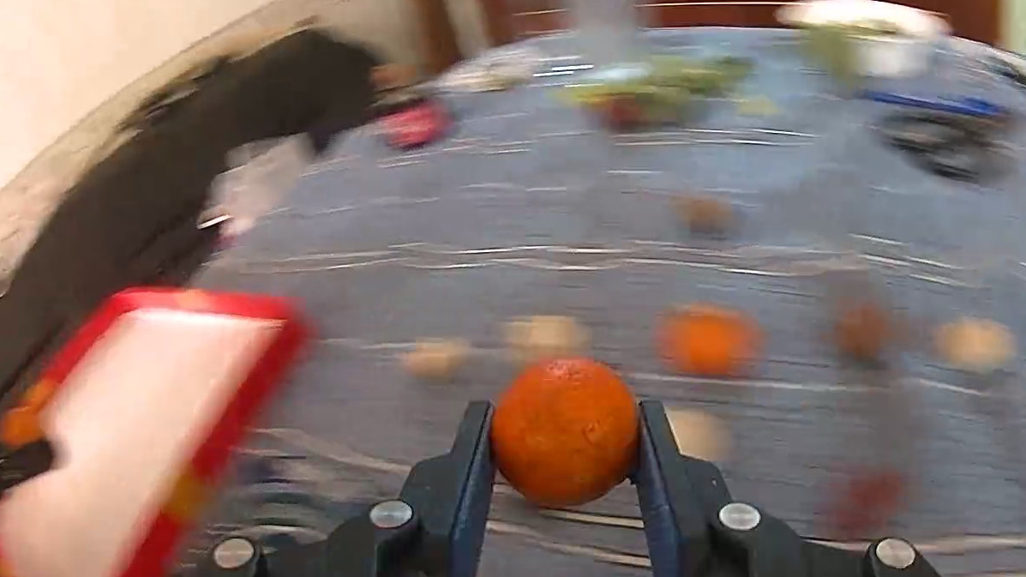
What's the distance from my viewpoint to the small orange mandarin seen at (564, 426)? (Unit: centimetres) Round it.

Close to 10 centimetres.

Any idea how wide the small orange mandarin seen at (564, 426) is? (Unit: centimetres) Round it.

About 3 centimetres, judging by the image.

